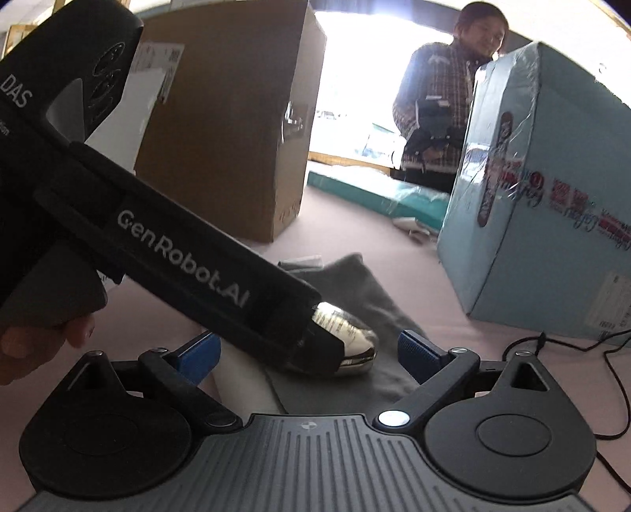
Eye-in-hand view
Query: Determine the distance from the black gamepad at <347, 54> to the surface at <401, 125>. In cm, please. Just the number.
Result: Black gamepad not found.
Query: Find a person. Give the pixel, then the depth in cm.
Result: <435, 73>, 76.7 cm
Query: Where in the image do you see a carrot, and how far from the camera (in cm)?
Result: Not in this picture.
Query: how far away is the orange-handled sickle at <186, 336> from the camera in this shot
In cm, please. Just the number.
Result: Orange-handled sickle not found.
